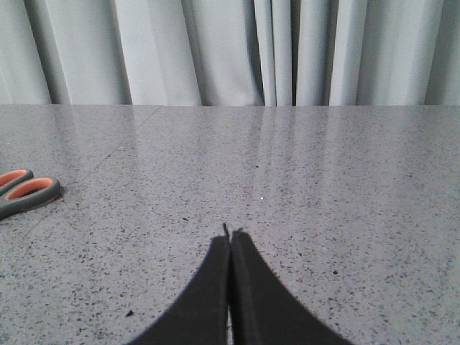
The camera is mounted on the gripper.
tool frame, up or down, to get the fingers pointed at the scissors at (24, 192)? Down.
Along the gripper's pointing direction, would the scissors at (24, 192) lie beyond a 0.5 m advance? No.
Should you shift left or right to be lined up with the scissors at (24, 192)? Left.
